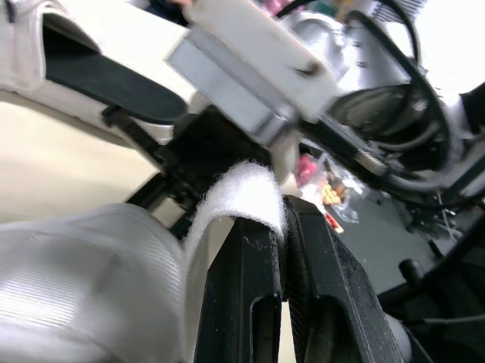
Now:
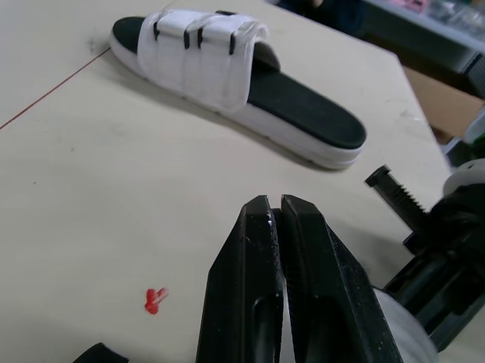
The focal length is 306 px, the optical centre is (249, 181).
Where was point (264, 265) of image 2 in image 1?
on the gripper
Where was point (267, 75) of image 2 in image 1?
[85, 57]
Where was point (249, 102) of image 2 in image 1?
[48, 78]
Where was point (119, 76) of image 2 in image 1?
out of view
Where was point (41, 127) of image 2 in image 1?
out of view
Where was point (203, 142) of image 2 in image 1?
out of view
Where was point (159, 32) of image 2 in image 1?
out of view
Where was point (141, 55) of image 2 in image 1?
out of view
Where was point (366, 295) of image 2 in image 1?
on the gripper
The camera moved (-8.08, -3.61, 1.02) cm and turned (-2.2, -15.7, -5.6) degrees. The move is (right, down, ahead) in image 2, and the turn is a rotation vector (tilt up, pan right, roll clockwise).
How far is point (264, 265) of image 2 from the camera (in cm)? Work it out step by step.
In image 1: it moves with the camera, so can't triangulate
Depth by eye ≈ 6.4 cm
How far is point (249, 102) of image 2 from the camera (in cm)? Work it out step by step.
In image 1: (48, 78)
Lens distortion: small
Corrected for the turn = (48, 78) rotated by (2.2, 15.7, 5.6) degrees = (160, 65)
Shift in x = 160 - 249 = -89 px
Pixels from centre = 160 - 249 = -89 px
Depth = (focal length × move right - pixels from centre × move ahead) / shift = (306 × (-8.08) - (-89) × 1.02) / (-89) = (-2472.48 - (-90.78)) / (-89) = -2381.7 / (-89) = 26.8 cm
